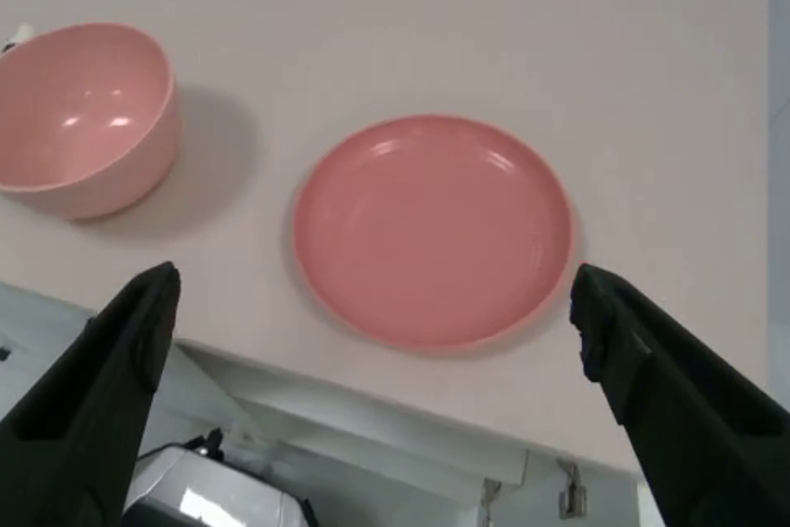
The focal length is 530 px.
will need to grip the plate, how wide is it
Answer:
approx. 16.8 cm
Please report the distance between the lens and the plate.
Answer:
approx. 34.6 cm
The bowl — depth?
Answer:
approx. 39.2 cm
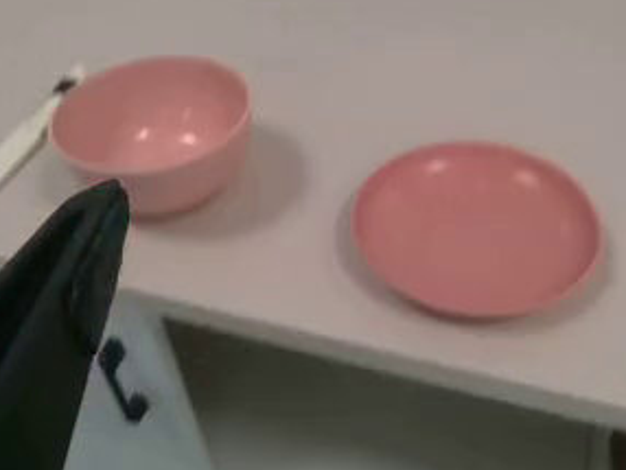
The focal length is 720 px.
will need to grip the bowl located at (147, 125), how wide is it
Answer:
approx. 14.3 cm
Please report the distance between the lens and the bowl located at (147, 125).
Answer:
approx. 57.3 cm
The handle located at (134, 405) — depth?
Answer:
approx. 61.9 cm
